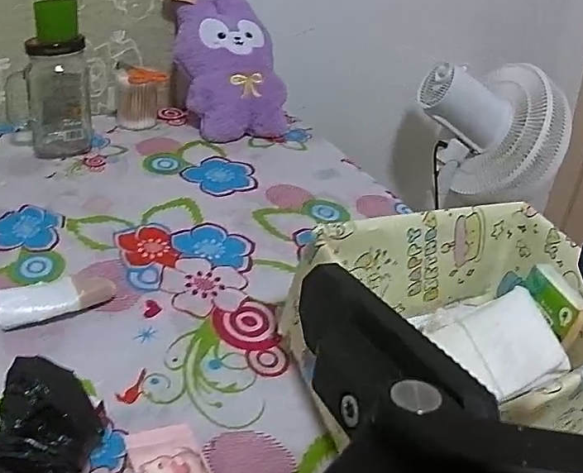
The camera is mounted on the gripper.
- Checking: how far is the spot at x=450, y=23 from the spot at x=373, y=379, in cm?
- ~99.5 centimetres
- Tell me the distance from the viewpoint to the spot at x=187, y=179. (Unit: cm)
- ~54.7 centimetres
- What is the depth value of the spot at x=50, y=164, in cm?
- ~54.6 centimetres
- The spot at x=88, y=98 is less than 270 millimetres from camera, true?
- no
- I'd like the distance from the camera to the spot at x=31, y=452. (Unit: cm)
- ~19.9 centimetres
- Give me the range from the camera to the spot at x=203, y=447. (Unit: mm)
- ~278 millimetres
